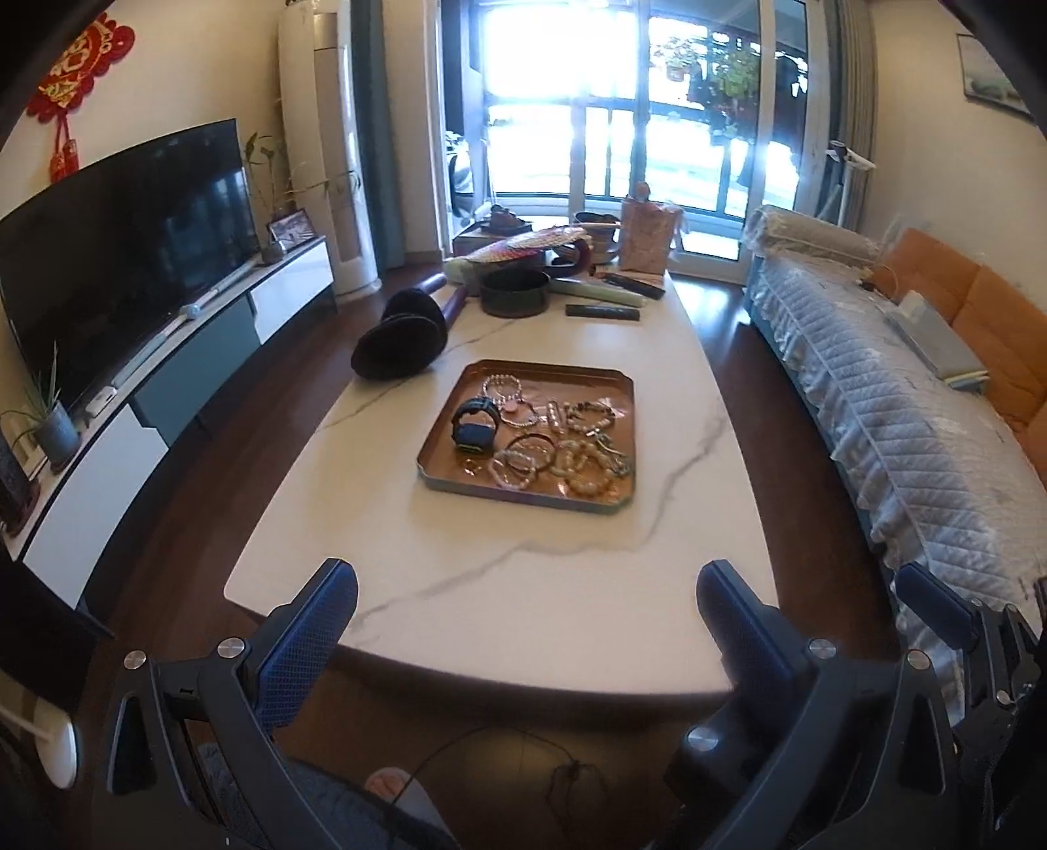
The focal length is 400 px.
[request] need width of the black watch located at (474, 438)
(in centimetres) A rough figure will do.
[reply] Something like 6 centimetres.
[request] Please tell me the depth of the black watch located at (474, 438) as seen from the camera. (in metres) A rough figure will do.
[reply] It's about 0.49 metres away.
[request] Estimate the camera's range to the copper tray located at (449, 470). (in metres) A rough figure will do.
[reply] 0.48 metres or so.
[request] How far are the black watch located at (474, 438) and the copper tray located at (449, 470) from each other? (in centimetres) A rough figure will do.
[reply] roughly 5 centimetres
